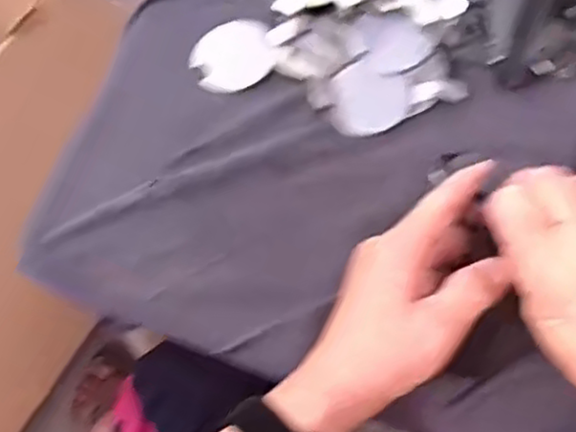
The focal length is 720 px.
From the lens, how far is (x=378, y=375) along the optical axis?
339 mm

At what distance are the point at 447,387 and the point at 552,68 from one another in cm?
22.6

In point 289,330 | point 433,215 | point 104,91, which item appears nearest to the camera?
point 433,215

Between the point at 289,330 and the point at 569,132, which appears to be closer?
the point at 289,330

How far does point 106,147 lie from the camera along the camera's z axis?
47.6 centimetres

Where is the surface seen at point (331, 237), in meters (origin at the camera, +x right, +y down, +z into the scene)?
(0.027, 0.013, 0.434)

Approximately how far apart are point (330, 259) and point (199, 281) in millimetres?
80

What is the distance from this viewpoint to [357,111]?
0.479 meters

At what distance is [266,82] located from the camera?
19.59 inches

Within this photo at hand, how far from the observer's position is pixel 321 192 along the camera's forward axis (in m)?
0.451

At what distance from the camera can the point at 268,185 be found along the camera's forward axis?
1.492 feet

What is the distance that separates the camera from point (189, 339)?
1.363 feet

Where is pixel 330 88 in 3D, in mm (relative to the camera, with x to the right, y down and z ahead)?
(29, -85, 488)

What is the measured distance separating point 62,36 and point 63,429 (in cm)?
45.9

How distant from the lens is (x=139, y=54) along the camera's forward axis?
0.512 meters

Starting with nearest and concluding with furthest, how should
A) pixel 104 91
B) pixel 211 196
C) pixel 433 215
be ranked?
pixel 433 215 < pixel 211 196 < pixel 104 91

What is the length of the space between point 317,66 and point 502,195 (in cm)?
21.9

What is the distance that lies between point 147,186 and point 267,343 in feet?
0.416

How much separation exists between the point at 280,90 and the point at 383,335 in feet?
0.705

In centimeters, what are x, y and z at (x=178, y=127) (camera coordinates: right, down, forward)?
(-7.2, -5.7, 47.4)

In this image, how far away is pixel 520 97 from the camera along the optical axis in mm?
479

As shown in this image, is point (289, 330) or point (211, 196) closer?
point (289, 330)
